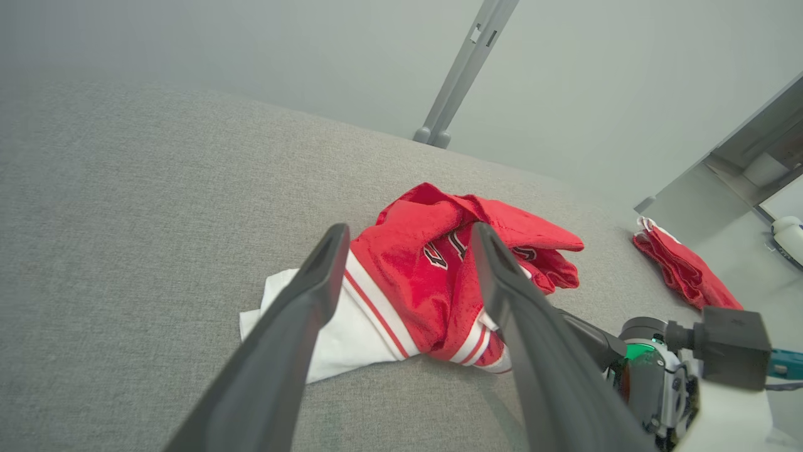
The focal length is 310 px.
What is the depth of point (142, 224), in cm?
22.7
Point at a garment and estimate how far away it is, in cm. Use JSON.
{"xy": [690, 277], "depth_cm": 43.3}
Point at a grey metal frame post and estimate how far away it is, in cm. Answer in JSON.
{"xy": [464, 63], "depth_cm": 69.8}
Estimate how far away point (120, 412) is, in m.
0.159
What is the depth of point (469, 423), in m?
0.225
